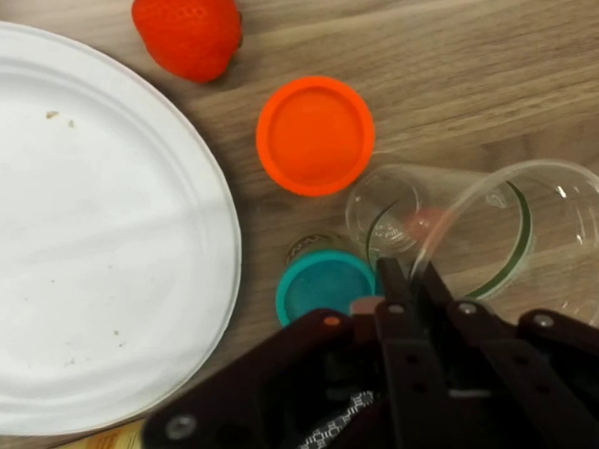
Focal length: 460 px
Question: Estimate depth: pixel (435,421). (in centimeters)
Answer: 7.7 centimeters.

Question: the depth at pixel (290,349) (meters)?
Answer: 0.108 meters.

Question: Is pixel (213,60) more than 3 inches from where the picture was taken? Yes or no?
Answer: Yes.

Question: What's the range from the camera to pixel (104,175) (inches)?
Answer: 9.6 inches.

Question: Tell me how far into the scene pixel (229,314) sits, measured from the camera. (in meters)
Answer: 0.258 meters.

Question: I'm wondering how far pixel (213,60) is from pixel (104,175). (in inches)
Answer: 3.5 inches.

